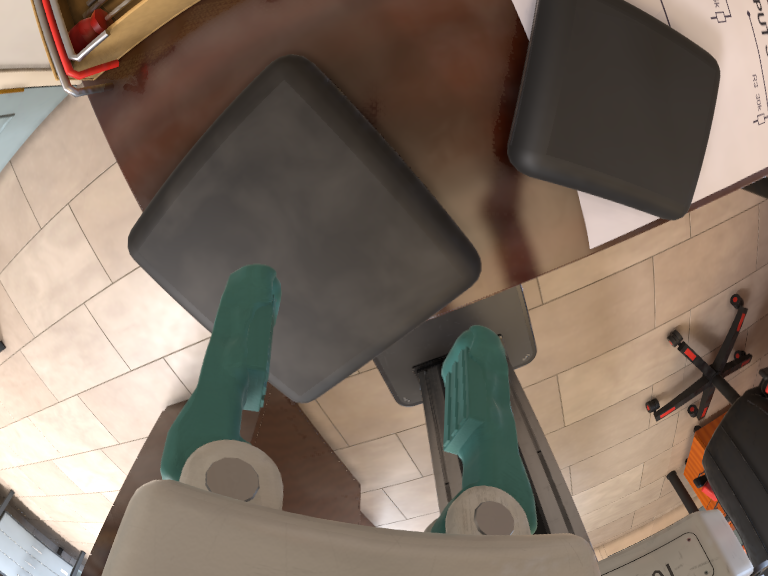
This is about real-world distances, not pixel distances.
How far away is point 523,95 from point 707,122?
0.158m

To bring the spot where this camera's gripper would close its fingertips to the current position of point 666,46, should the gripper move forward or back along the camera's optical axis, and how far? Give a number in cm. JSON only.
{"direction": "forward", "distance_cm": 5.9}

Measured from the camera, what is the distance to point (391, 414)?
4.448ft

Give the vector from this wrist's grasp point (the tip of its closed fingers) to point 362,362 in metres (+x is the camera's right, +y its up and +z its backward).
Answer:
(-0.010, -0.043, -0.158)

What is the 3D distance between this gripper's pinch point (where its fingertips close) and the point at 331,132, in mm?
134

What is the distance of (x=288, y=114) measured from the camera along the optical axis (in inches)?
7.94

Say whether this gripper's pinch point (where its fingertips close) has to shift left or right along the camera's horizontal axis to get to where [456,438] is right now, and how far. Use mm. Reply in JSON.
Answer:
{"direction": "right", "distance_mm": 24}

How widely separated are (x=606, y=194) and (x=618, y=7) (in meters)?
0.134

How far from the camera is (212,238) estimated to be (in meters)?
0.232

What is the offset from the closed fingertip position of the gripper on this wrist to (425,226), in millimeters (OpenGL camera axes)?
(31, 50, -112)

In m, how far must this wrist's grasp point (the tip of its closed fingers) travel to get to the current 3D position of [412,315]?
0.141

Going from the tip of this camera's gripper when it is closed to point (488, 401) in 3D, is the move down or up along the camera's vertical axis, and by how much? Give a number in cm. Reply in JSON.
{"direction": "down", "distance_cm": 1.8}

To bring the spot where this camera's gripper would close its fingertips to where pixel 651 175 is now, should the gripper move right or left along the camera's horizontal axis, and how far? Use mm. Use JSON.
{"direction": "right", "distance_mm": 197}

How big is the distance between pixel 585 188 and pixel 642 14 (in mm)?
138

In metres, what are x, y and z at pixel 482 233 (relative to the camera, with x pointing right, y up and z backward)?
(0.074, 0.041, -0.284)

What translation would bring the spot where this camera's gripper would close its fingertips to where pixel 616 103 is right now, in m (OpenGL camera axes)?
(0.158, 0.134, -0.080)

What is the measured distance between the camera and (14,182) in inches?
35.77

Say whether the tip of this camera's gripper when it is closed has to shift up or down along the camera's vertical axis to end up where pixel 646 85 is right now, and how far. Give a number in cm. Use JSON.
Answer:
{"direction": "up", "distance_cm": 15.0}

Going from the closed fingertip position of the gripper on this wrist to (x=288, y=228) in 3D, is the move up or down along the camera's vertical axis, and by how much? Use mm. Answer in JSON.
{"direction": "up", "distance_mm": 49}

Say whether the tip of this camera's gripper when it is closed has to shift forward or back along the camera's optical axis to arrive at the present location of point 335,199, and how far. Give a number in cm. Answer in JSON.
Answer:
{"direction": "forward", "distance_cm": 10.3}
